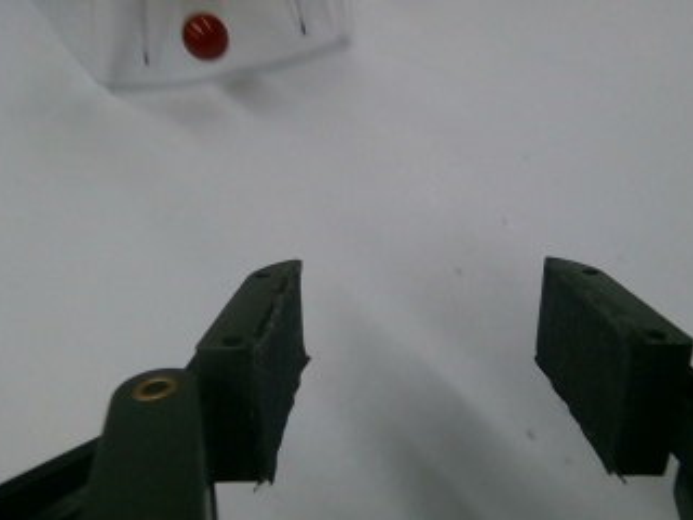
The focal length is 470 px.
Depth to the red knob seen at (204, 35), please.
Roughly 181 mm.
What's the distance between the spot at (672, 50) and the red knob seen at (204, 35)?
roughly 197 mm
Could you tell me how far apart the spot at (507, 126) and the spot at (237, 284) really are?
Estimated: 120 mm.
Is the spot at (377, 386) at a shallower depth than the spot at (494, 63)?
Yes
Camera distance of the spot at (328, 269)?
It's roughly 160 mm from the lens.
